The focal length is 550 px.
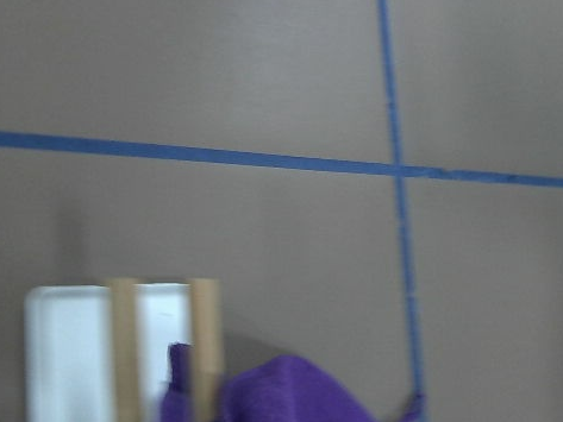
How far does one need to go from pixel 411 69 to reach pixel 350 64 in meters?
0.062

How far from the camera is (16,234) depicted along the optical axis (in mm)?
341

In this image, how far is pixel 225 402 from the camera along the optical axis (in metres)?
0.247

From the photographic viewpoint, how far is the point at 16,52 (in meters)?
0.357

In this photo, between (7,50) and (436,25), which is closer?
(7,50)

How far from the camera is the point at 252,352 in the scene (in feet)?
1.279

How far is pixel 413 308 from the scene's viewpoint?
450 mm

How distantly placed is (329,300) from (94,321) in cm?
16.9

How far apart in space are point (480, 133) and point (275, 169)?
213mm

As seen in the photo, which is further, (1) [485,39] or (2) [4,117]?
(1) [485,39]

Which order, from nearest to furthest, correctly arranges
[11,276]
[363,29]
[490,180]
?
[11,276]
[363,29]
[490,180]

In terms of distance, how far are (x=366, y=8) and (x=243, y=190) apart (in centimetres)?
20.1

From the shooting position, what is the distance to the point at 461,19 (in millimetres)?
522

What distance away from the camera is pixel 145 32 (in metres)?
0.394

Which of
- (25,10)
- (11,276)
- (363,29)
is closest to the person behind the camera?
(11,276)

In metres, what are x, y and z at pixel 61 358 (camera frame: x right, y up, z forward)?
(-0.134, -0.090, 0.337)

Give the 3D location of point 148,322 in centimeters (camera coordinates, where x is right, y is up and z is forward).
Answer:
(-8.7, -7.3, 36.1)

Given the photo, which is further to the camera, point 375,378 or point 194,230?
point 375,378

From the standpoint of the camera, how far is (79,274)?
1.154ft

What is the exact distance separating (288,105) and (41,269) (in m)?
0.214

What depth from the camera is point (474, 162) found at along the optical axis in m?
0.502

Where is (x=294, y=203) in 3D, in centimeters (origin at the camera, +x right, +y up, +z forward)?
(1.0, 0.5, 42.1)

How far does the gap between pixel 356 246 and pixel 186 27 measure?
209 millimetres
